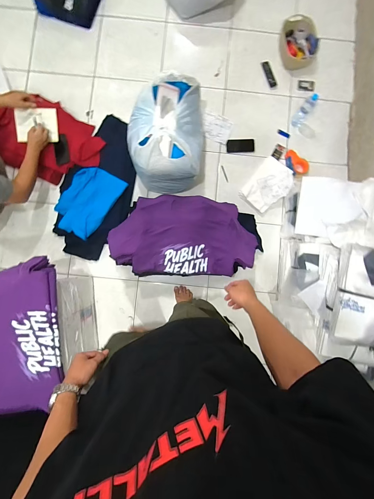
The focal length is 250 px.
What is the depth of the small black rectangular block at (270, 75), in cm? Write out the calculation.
Edges: (263, 61), (274, 88)
Actual span across the line of sight ≈ 17.5 cm
Apparent span = √((274 − 263)² + (88 − 61)²) = 29 px
Depth = focal length × actual span / apparent span = 250 × 17.5 / 29 = 150.9 cm
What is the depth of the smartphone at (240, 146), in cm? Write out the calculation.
Edges: (226, 146), (254, 145)
Actual span across the line of sight ≈ 17.1 cm
Apparent span = √((254 − 226)² + (146 − 145)²) = 28 px
Depth = focal length × actual span / apparent span = 250 × 17.1 / 28 = 152.7 cm
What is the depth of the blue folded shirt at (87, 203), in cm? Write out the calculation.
Edges: (107, 172), (66, 232)
Actual span across the line of sight ≈ 40.1 cm
Apparent span = √((107 − 66)² + (232 − 172)²) = 73 px
Depth = focal length × actual span / apparent span = 250 × 40.1 / 73 = 137.3 cm
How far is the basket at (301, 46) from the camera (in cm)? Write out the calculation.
Edges: (299, 14), (299, 69)
Actual span across the line of sight ≈ 31.9 cm
Apparent span = 69 − 14 = 55 px
Depth = focal length × actual span / apparent span = 250 × 31.9 / 55 = 145.0 cm
